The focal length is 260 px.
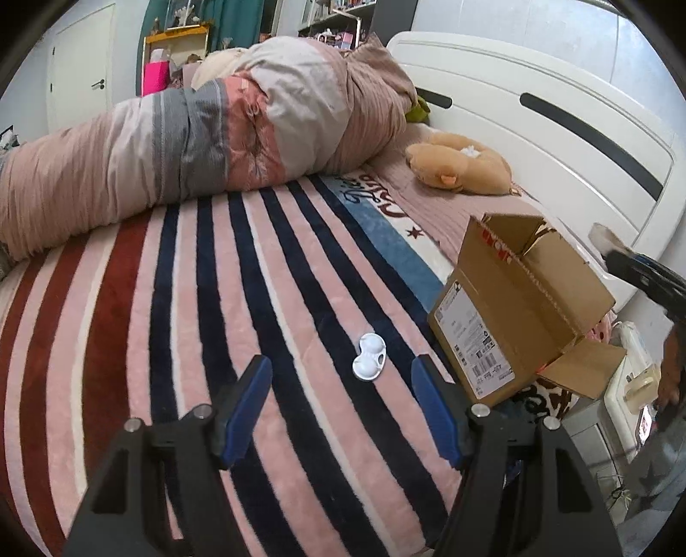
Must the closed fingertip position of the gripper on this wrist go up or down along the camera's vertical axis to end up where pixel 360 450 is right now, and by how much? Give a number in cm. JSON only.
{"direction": "down", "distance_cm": 12.1}

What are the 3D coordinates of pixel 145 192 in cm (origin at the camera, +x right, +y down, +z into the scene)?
(-37.4, -18.7, 36.9)

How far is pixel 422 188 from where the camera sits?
54.4 cm

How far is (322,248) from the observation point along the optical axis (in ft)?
1.413

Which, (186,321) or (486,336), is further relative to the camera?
(186,321)

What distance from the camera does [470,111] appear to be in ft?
2.326

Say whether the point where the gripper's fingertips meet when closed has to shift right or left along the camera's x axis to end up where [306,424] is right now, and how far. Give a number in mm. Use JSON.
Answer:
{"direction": "left", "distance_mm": 35}

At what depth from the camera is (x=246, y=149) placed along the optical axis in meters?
0.459

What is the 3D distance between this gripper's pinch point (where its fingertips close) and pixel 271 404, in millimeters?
153

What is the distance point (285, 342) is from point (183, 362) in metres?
0.123

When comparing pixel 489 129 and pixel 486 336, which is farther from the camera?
pixel 489 129

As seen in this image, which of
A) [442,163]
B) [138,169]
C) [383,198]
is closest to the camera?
[138,169]

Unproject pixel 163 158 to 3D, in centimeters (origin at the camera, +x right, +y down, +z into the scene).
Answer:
(-32.4, -23.8, 34.8)

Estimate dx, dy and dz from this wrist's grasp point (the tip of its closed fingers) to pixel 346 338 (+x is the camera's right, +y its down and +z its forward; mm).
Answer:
(5, 24, 184)

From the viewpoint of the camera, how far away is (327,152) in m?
0.533

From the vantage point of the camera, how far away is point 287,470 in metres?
0.197

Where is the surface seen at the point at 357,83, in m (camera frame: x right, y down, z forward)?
(0.032, -0.455, 0.445)

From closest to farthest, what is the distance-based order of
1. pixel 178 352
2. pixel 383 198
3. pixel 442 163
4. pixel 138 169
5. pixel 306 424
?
pixel 306 424 < pixel 178 352 < pixel 138 169 < pixel 442 163 < pixel 383 198

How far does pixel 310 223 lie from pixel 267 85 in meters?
0.301

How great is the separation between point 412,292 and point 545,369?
0.232 m

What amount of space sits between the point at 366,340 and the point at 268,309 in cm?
12.8

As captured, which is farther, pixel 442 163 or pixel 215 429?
pixel 442 163

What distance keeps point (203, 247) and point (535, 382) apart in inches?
22.08

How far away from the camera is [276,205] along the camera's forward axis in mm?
505

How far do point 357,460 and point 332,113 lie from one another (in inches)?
22.05

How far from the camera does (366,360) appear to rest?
28.4 cm

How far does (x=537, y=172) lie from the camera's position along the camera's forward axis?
0.571 metres
